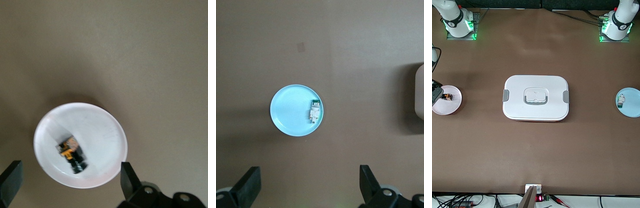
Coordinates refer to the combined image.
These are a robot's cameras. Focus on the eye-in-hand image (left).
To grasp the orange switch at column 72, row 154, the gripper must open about 1.4 in.
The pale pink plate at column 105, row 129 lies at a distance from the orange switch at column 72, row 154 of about 3.2 in.
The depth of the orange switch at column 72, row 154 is 12.4 in.
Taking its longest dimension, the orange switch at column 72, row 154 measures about 2.7 in.
